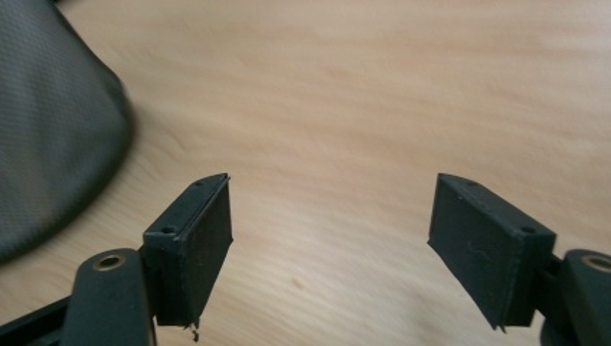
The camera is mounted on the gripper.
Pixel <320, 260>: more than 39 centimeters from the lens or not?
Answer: Nope
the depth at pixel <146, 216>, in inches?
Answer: It's about 8.4 inches away.
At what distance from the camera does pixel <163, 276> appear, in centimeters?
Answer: Its depth is about 6.8 centimeters.
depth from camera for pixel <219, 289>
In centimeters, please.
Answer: About 17.2 centimeters from the camera.
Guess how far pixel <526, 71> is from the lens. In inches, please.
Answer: Somewhere near 8.3 inches.
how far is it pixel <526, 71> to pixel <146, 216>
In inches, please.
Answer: My estimate is 11.0 inches.
